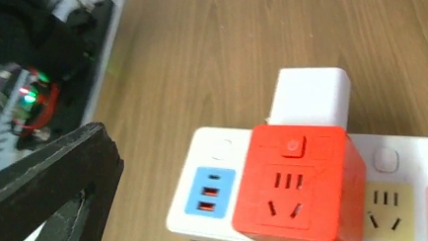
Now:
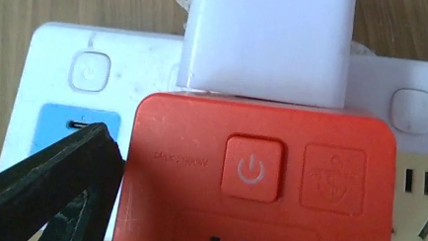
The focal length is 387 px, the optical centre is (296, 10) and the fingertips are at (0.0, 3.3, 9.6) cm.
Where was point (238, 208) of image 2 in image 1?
[286, 161]
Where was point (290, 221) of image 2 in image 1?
[306, 164]
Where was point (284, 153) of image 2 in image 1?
[304, 140]
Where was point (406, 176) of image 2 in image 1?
[384, 196]
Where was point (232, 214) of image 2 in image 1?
[284, 163]
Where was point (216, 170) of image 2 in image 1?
[279, 148]
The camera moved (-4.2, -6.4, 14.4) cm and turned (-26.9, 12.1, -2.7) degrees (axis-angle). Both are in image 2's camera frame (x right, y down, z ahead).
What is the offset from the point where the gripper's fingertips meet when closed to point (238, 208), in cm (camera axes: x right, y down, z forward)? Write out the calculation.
In image 1: (286, 161)
Lens distortion: small
Without the rotation = (286, 161) rotated by (26.9, -12.1, 2.7) degrees = (202, -29)
Disparity in y = -29 - 208 = -237 px
Pixels from centre = -29 - 10 = -39 px
Depth = (focal length * move down - pixels from centre * move ahead) / disparity = (387 * (-6.4) - (-39) * 14.4) / (-237) = (-2476.8 - (-561.6)) / (-237) = -1915.2 / (-237) = 8.1 cm
Right of the camera = (x - centre x) * depth / focal length = (238 - 296) * 8.1 / 387 = -1.2 cm
Down from the camera = (y - centre y) * depth / focal length = (208 - 10) * 8.1 / 387 = 4.1 cm
Offset = (right, down, depth) - fingertips = (-1.2, 4.1, 8.1) - (0.0, 3.3, 9.6) = (-1.2, 0.8, -1.5) cm
Between the fingers? yes
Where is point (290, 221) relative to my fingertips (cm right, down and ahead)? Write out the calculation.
In image 1: (306, 164)
Lens distortion: small
Without the rotation = (306, 164) rotated by (26.9, -12.1, 2.7) degrees = (221, -26)
Disparity in y = -26 - 221 = -247 px
Pixels from centre = -26 - 10 = -36 px
Depth = (focal length * move down - pixels from centre * move ahead) / disparity = (387 * (-6.4) - (-36) * 14.4) / (-247) = (-2476.8 - (-518.4)) / (-247) = -1958.4 / (-247) = 7.9 cm
Right of the camera = (x - centre x) * depth / focal length = (290 - 296) * 7.9 / 387 = -0.1 cm
Down from the camera = (y - centre y) * depth / focal length = (221 - 10) * 7.9 / 387 = 4.3 cm
Offset = (right, down, depth) - fingertips = (-0.1, 4.3, 7.9) - (0.0, 3.3, 9.6) = (-0.1, 1.0, -1.7) cm
Between the fingers? yes
